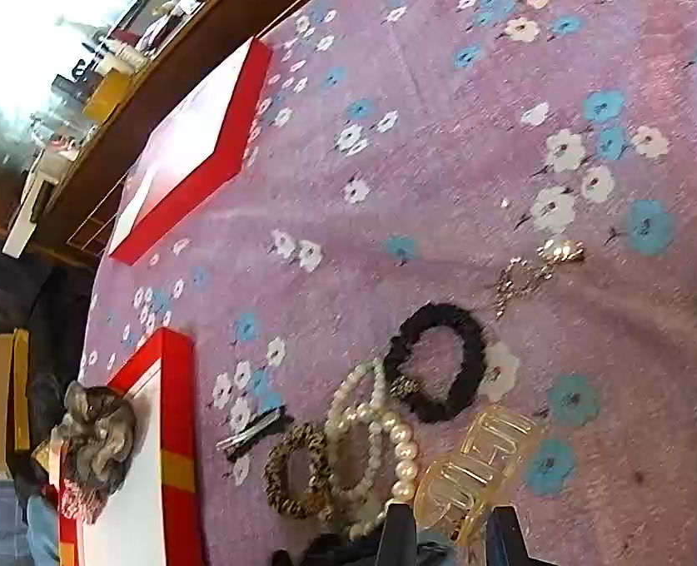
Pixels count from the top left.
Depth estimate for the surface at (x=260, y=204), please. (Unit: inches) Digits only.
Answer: 17.1
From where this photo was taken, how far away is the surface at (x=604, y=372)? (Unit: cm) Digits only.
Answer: 18.2
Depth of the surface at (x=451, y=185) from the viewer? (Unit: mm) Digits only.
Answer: 288
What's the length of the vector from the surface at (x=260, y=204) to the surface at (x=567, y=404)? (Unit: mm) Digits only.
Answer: 319
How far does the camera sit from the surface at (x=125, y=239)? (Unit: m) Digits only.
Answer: 0.586
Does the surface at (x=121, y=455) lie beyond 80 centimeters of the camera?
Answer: no
